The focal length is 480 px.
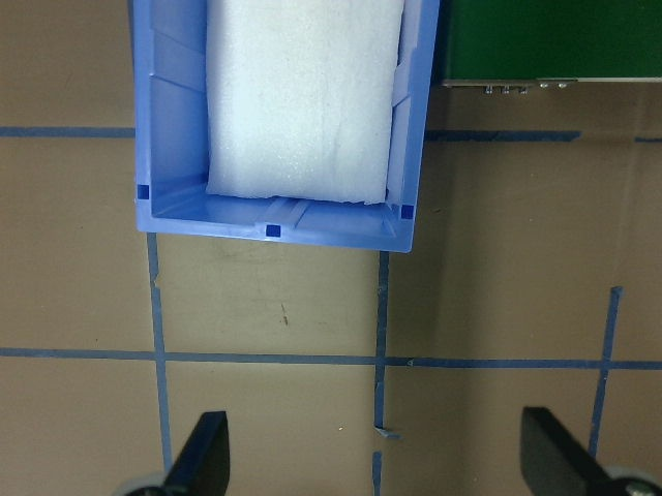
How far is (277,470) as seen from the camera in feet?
1.812

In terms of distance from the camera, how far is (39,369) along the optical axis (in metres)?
0.531

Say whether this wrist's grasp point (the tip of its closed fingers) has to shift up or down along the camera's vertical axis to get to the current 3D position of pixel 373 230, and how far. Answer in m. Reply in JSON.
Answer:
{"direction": "up", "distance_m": 0.072}

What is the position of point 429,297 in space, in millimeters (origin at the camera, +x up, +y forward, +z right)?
(-49, 500, 100)

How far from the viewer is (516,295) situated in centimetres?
49.7

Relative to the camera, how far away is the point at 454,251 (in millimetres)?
488

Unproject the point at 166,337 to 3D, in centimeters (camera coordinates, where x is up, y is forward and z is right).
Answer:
(-9.5, 51.8, -18.1)

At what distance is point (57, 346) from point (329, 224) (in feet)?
1.157

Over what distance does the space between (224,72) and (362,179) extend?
0.154 metres

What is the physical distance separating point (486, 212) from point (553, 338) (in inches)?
6.16

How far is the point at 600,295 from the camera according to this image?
1.623ft

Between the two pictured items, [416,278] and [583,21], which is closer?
[583,21]

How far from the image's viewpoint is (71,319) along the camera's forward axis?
51.6 centimetres

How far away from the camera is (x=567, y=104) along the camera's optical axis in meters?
0.453

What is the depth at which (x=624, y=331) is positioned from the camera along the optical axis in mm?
503

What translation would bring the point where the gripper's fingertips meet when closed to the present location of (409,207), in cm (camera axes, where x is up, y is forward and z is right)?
(8.9, 19.5, 4.3)

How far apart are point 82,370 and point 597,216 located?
22.36 inches

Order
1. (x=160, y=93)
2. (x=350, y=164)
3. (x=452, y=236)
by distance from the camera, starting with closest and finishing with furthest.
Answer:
(x=160, y=93) < (x=350, y=164) < (x=452, y=236)

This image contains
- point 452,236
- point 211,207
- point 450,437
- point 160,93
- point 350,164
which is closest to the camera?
point 160,93

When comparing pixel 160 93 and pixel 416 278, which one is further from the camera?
pixel 416 278

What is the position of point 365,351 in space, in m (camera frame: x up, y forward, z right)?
(-0.110, 0.516, 0.034)

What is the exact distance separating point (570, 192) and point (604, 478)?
415 millimetres

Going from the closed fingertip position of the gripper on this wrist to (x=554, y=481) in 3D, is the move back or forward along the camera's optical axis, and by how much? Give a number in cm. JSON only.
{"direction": "back", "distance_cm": 3.8}

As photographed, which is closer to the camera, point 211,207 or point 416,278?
point 211,207

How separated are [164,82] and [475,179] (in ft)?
0.963

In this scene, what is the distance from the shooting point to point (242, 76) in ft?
1.392

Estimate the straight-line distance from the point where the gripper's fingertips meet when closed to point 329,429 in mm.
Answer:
405
